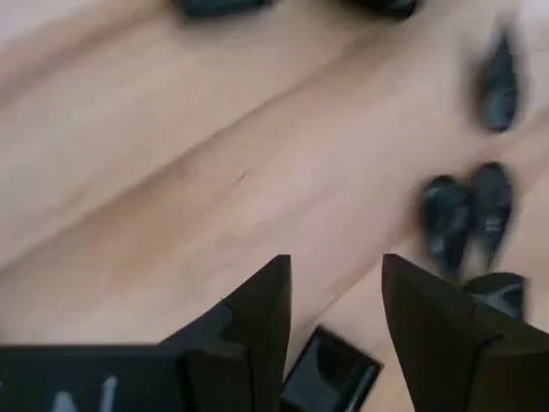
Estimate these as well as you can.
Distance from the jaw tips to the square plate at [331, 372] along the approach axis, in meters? about 0.098 meters
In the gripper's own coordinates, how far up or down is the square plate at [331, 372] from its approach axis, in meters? down 0.130 meters
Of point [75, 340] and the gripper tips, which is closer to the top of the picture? the gripper tips
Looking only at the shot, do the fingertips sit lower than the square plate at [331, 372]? no
